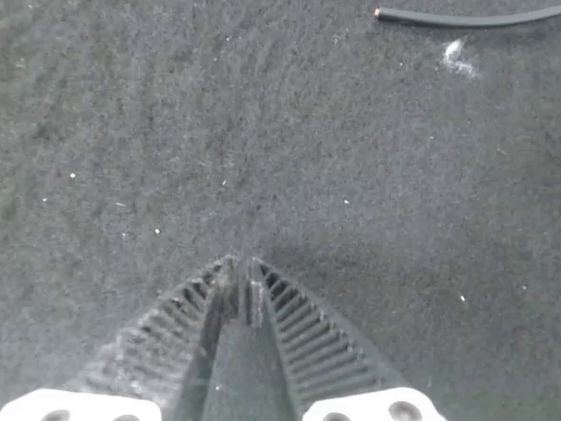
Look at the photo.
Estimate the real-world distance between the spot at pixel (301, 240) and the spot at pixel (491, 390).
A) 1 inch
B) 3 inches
B
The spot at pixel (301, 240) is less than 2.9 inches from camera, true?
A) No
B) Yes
A
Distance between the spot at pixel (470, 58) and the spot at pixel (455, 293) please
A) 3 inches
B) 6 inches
A
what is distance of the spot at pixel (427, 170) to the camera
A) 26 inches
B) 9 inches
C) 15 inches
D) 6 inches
D
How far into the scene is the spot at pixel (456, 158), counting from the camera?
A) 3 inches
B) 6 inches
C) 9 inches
B
